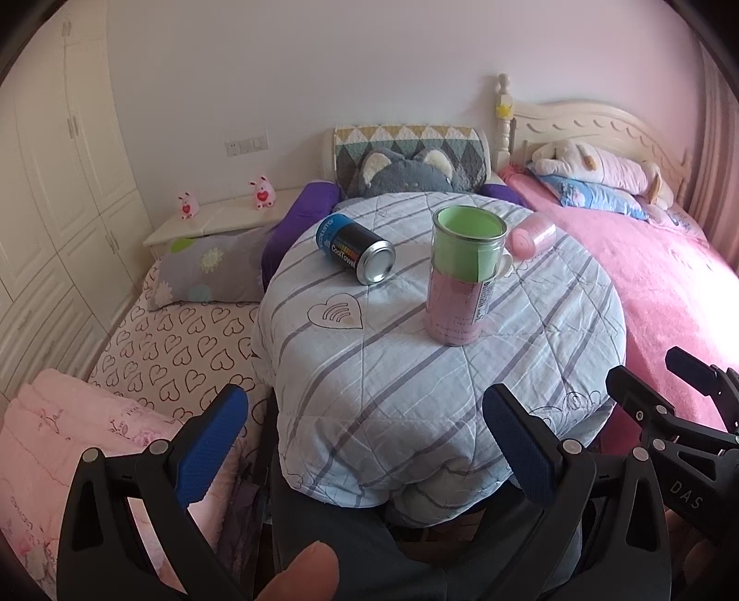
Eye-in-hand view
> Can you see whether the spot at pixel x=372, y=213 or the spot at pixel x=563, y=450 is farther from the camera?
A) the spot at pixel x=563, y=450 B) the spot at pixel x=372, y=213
B
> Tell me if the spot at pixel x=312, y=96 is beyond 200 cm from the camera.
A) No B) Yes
A
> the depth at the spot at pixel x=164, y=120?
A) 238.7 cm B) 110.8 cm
B
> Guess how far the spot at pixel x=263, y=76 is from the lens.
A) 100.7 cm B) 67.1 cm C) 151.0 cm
A
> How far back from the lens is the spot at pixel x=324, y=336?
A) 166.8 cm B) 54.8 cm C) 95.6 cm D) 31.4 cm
D
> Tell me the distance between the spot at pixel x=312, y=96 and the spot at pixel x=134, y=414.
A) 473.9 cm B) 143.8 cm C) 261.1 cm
B
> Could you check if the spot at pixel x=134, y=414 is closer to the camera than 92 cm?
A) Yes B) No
A
